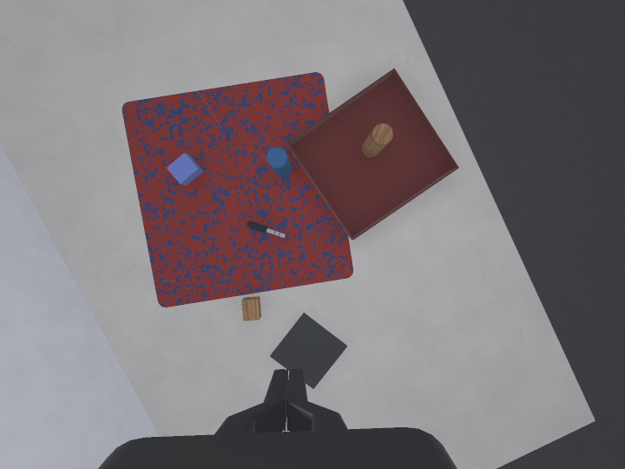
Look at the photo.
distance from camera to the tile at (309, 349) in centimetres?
Approx. 46.3 centimetres
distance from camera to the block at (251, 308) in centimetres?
Approx. 44.4 centimetres
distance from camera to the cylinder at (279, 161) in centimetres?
Approx. 36.5 centimetres
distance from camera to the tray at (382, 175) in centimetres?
Approx. 45.3 centimetres
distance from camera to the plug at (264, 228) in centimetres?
Approx. 44.6 centimetres
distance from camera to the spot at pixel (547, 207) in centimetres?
Approx. 137.9 centimetres
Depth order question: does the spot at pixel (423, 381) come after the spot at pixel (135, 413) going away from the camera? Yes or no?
No
